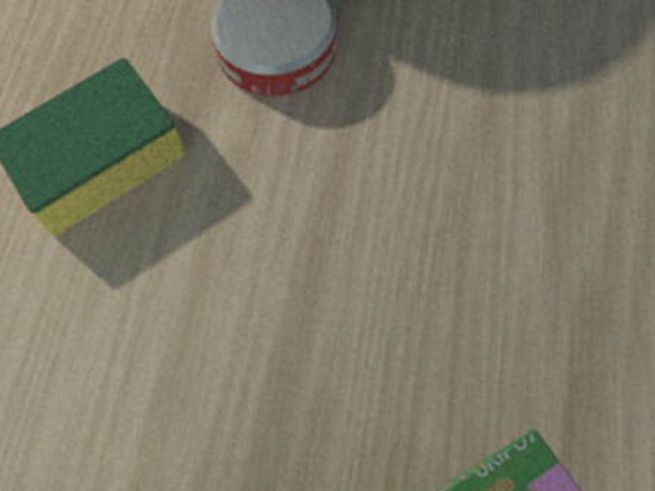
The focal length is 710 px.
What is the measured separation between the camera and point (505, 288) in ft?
1.411

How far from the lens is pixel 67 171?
1.372 ft

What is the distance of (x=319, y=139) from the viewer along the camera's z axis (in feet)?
1.541

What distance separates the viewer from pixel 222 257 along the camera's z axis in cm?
44.0

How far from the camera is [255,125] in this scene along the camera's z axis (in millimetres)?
475

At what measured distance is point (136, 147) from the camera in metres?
0.424

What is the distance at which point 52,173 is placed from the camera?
0.418 meters
